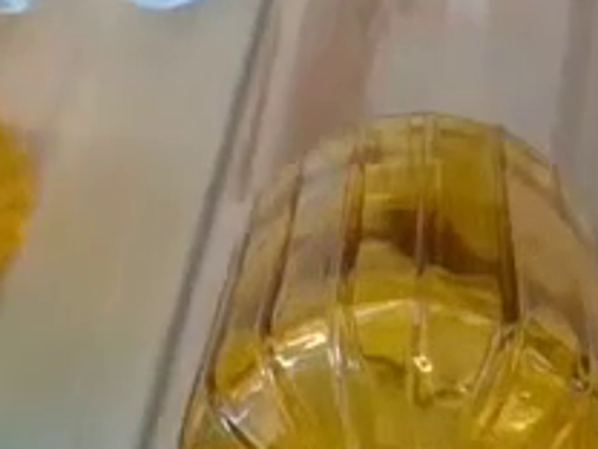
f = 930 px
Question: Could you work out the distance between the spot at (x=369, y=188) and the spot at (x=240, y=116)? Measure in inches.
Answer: Somewhere around 5.8 in.

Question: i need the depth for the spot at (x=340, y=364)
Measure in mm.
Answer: About 100 mm.

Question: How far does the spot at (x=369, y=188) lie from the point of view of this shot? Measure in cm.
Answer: It's 12.3 cm away.

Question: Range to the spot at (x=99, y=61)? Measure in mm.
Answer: Estimated at 268 mm.

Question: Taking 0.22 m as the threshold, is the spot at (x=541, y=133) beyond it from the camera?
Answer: yes

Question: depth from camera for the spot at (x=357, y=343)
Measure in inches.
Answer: That's 3.9 in.

